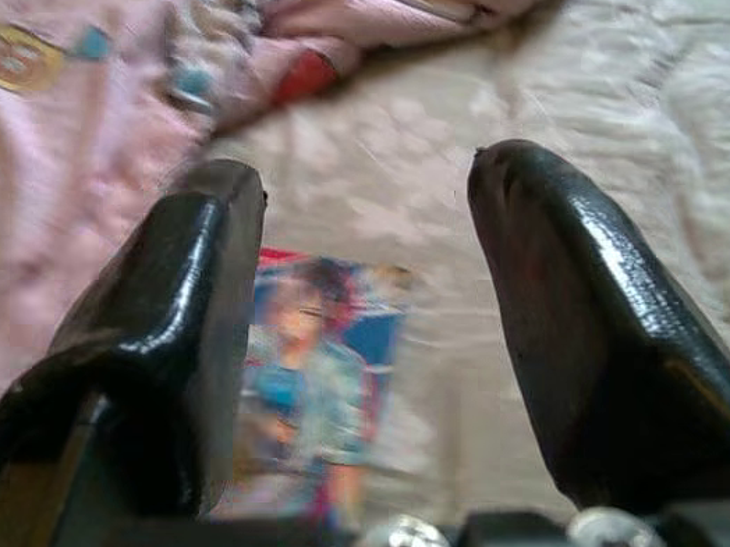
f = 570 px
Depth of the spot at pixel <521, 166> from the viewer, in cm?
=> It's about 8.0 centimetres away.
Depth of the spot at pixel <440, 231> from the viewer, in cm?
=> It's about 37.4 centimetres away.
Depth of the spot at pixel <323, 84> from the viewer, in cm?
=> It's about 46.3 centimetres away.
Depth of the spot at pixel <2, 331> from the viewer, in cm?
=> It's about 30.9 centimetres away.
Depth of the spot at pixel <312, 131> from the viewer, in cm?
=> It's about 43.7 centimetres away.
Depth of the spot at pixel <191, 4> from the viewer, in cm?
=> It's about 45.2 centimetres away.
